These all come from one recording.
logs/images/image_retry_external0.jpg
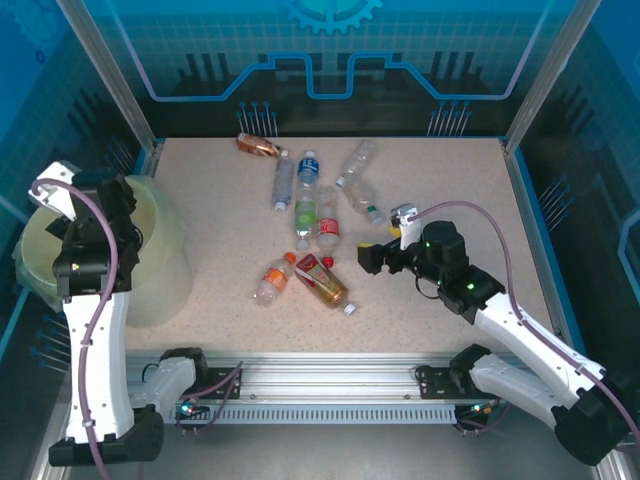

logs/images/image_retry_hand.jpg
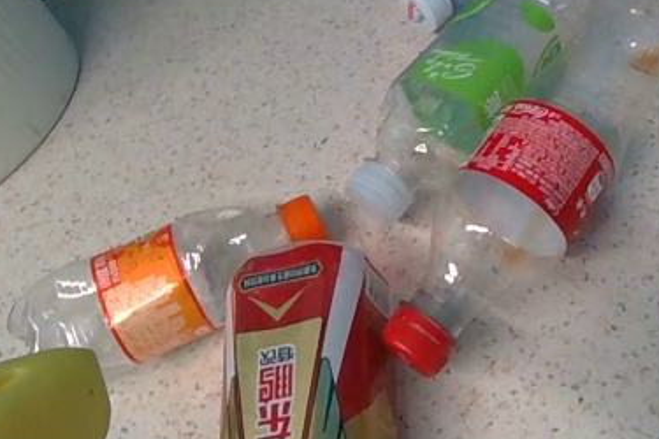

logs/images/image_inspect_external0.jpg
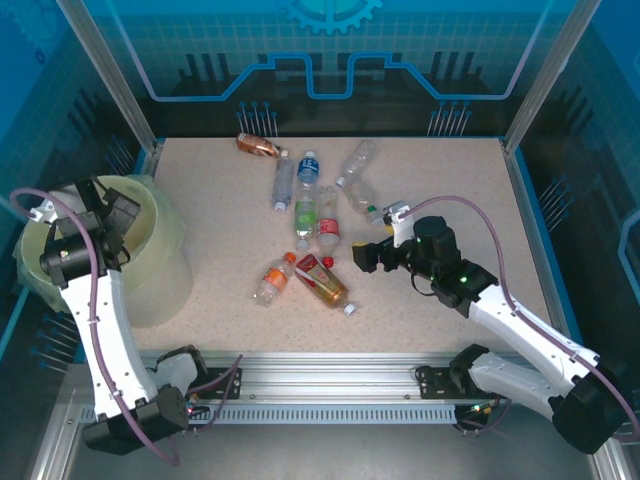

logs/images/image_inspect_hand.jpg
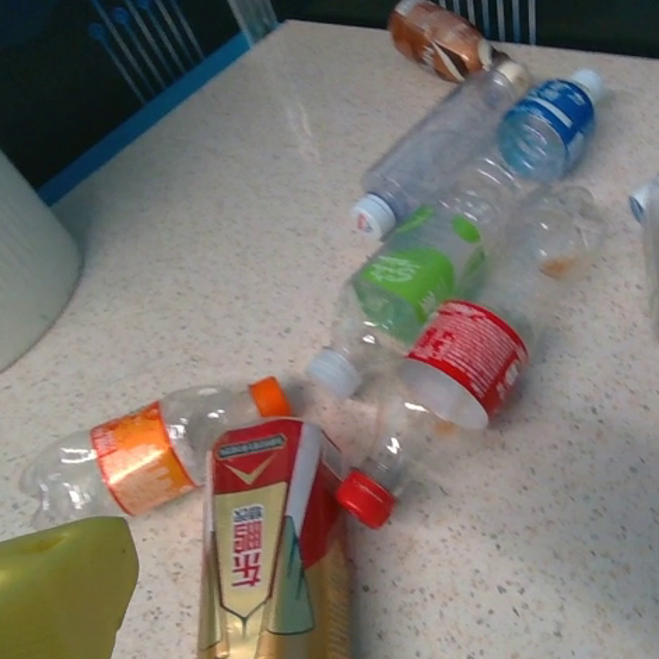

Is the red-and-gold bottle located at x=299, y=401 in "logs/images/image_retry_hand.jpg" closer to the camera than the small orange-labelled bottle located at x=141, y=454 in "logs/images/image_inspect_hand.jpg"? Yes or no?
yes
